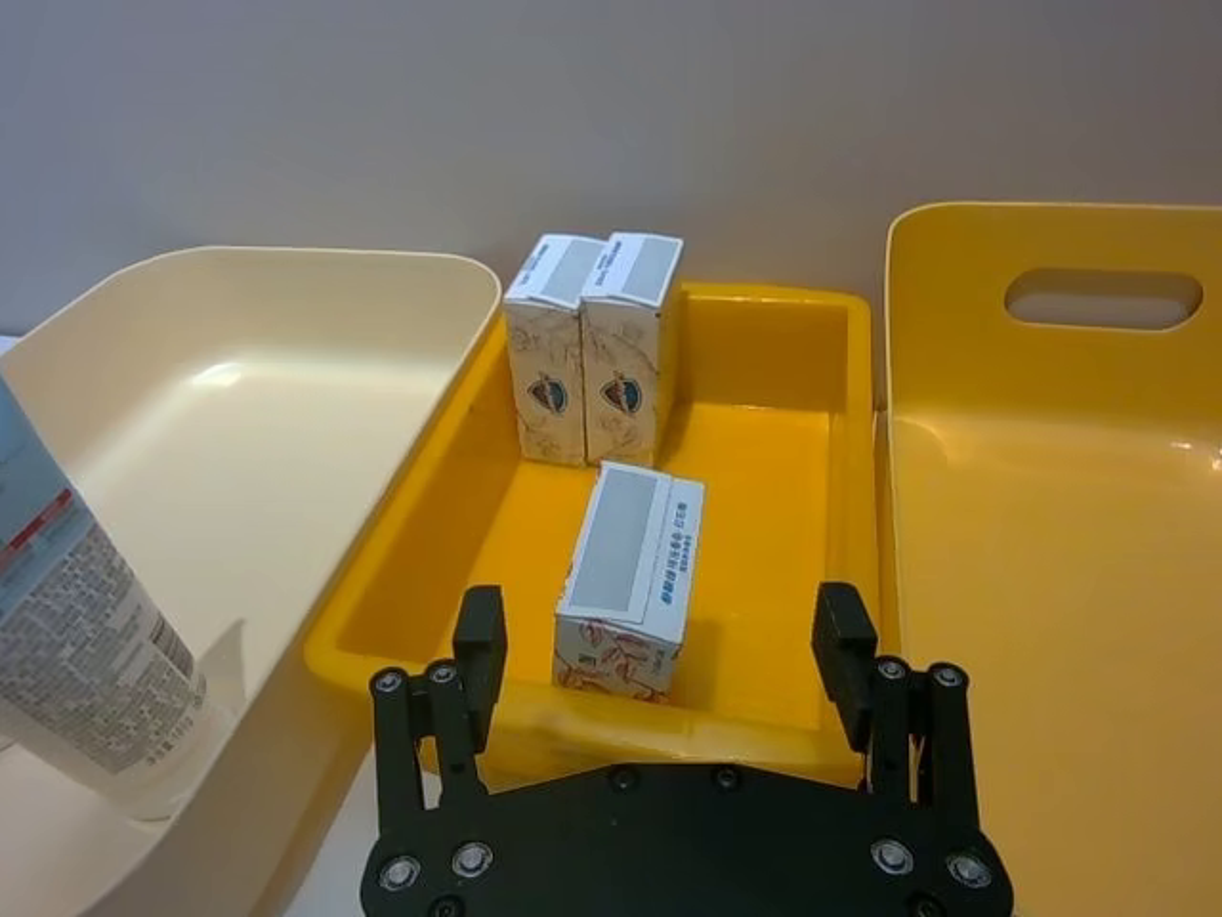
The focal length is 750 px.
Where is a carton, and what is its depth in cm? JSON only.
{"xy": [621, 616], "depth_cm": 20.1}
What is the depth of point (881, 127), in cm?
32.0
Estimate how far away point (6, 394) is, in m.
0.209
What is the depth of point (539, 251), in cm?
35.6
